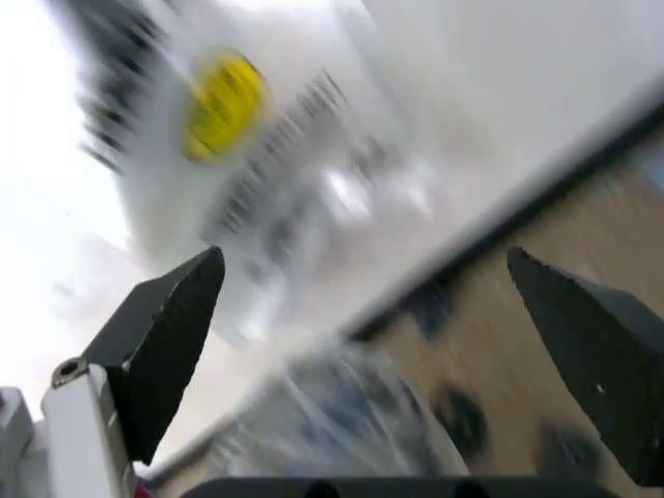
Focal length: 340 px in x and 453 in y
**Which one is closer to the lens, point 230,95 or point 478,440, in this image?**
point 230,95

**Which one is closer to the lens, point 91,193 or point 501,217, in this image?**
point 91,193

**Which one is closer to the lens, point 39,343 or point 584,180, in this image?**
point 584,180

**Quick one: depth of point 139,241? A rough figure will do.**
37 cm

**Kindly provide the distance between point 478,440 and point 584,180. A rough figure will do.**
28 cm

